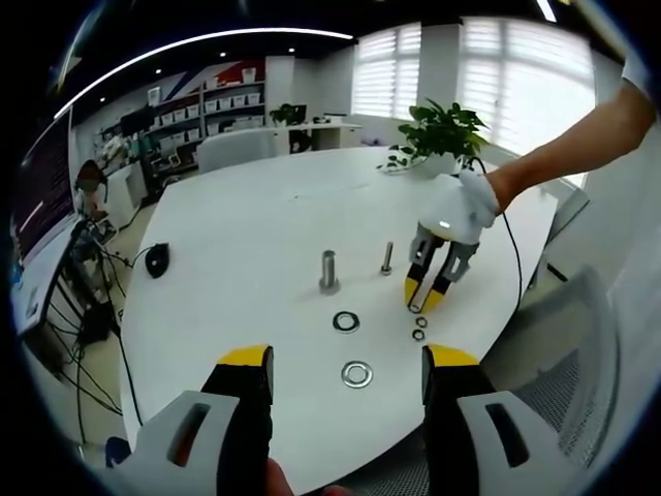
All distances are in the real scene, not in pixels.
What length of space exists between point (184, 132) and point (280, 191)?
369.0 centimetres

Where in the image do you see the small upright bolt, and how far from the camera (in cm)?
(387, 257), 35.6 cm

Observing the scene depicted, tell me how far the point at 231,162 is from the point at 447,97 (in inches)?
100.16

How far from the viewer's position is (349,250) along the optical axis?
0.420 metres

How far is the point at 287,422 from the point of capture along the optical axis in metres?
0.178

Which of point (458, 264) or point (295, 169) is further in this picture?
point (295, 169)

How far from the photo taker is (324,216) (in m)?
0.526

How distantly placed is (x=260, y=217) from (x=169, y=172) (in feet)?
11.675

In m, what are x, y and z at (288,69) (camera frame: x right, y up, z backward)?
(-0.962, 3.417, -2.935)

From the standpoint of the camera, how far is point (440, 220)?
19.5 cm

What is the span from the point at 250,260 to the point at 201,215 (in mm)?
296

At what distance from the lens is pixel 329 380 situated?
22.2 centimetres

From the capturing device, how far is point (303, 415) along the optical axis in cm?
18.6

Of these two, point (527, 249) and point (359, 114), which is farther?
point (359, 114)

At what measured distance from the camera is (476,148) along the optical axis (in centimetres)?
77.0

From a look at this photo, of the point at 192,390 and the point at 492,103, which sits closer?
the point at 192,390

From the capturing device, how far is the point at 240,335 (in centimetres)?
26.2

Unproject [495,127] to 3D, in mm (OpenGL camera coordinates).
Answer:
(1729, 1399, -1683)
